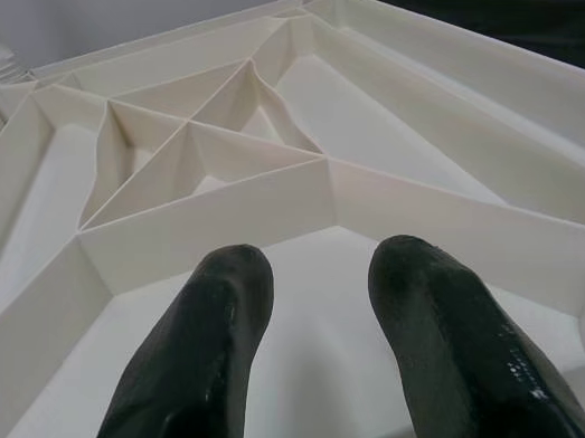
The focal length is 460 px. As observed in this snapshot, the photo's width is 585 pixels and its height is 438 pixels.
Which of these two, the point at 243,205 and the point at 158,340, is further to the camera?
the point at 243,205

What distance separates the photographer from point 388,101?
0.945 feet

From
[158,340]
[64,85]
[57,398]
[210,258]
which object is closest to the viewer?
[158,340]

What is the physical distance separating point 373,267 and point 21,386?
0.13 metres

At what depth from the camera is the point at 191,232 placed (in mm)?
193

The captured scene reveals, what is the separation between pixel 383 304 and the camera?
94 millimetres

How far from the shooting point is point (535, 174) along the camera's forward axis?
0.593 feet

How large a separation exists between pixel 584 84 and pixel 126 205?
20.9 cm

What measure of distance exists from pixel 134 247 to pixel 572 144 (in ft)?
0.64

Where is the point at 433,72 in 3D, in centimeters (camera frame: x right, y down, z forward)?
(9.3, -9.7, 30.3)

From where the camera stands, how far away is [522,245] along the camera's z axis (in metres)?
0.15

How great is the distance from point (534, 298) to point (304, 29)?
0.32 meters

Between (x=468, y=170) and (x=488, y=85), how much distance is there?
0.229ft

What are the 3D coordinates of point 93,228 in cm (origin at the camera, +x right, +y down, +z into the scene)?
(-8.0, 0.4, 18.1)

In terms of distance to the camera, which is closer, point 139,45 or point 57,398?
point 57,398

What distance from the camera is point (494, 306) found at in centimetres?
6.8

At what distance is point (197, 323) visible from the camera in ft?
0.21

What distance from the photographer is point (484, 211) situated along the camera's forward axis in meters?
0.15

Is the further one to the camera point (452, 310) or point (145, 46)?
point (145, 46)

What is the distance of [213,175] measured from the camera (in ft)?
0.87

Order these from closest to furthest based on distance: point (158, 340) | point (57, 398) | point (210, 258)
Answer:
1. point (158, 340)
2. point (210, 258)
3. point (57, 398)

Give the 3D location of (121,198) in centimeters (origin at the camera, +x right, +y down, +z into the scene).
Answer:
(-7.8, -0.9, 20.4)

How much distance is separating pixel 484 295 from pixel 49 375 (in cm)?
15.8
